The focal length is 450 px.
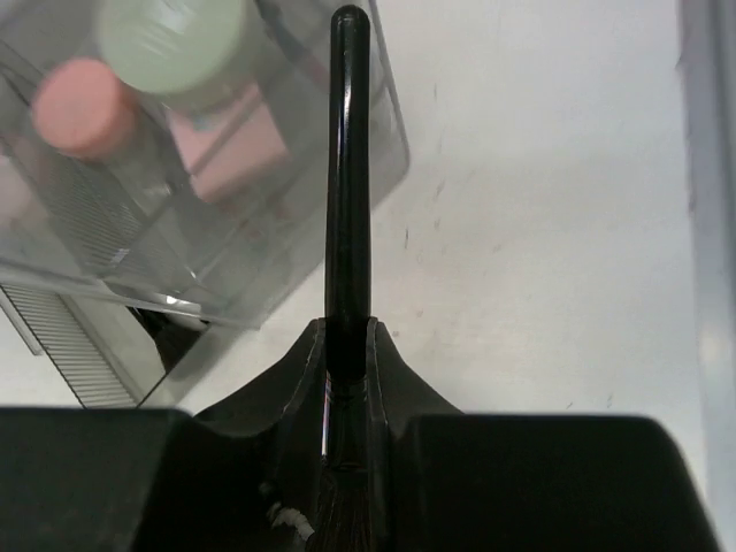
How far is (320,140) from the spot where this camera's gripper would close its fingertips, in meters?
0.128

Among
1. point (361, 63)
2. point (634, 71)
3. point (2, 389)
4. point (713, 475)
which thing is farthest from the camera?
point (2, 389)

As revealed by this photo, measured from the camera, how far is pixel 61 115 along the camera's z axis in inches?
9.69

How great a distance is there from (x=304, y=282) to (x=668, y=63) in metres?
0.313

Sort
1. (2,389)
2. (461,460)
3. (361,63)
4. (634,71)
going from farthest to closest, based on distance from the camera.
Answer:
(2,389), (634,71), (361,63), (461,460)

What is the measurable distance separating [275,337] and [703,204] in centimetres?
31.5

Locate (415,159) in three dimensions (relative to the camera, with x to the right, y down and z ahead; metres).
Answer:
(0.036, -0.095, 0.345)

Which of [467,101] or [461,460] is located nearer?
[461,460]

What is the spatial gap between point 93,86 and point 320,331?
22.2cm

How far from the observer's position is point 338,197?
136mm

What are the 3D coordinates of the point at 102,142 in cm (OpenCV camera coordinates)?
(-14.5, -7.7, 24.4)

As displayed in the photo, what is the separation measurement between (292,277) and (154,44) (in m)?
0.162

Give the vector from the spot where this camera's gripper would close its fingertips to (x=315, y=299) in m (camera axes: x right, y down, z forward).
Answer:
(-0.033, -0.004, 0.186)

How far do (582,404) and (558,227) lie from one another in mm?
120

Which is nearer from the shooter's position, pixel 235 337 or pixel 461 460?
pixel 461 460

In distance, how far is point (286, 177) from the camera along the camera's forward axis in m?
0.235

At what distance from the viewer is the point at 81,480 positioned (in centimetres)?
3.0

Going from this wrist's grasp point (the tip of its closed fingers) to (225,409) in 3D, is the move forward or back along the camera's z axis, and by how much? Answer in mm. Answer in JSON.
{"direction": "back", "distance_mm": 72}

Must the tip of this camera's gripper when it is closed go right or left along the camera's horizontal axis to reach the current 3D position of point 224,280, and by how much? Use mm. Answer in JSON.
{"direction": "left", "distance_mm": 75}

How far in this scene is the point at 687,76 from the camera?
13.07 inches

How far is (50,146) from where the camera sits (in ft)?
0.799

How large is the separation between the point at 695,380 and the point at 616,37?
254 millimetres

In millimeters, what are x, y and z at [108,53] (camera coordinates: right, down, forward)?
(-128, -113, 219)

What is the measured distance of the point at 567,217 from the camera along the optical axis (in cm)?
31.5

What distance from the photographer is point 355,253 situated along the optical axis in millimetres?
136

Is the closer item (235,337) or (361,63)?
(361,63)

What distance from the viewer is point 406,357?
316 millimetres
